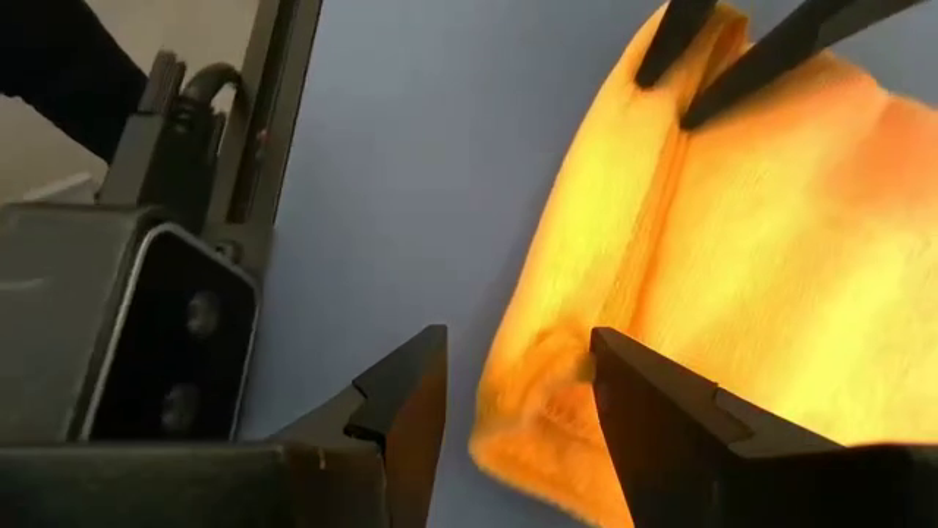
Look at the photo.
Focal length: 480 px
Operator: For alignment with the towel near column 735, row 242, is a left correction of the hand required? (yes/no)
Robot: No.
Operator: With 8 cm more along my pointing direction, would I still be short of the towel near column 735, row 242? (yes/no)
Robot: No.
